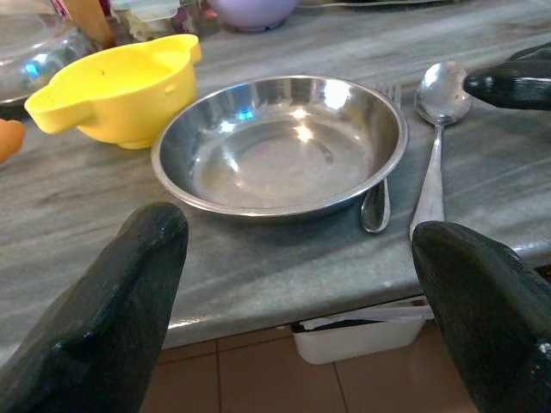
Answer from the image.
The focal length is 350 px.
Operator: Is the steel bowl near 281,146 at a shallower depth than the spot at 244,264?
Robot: no
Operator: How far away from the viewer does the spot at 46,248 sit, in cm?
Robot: 20.5
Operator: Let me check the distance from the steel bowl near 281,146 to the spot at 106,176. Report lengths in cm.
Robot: 12.7
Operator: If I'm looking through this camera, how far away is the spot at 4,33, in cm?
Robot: 32.9
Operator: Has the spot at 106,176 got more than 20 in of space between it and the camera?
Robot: no
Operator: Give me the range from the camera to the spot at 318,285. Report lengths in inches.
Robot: 6.7
